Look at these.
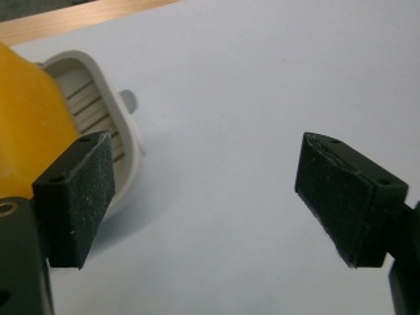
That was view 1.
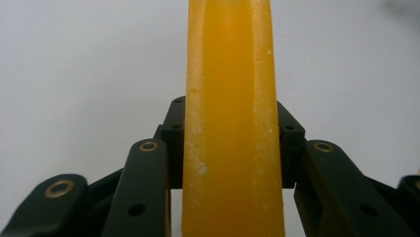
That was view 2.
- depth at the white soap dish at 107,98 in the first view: 20.1 centimeters
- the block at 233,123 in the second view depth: 7.5 centimeters
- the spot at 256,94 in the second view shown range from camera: 7.8 centimeters
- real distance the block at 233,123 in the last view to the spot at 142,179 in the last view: 3.5 centimeters
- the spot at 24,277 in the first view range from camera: 5.0 centimeters
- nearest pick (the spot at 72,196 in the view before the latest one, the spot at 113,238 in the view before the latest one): The spot at 72,196 in the view before the latest one
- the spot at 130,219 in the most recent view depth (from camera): 4.9 centimeters
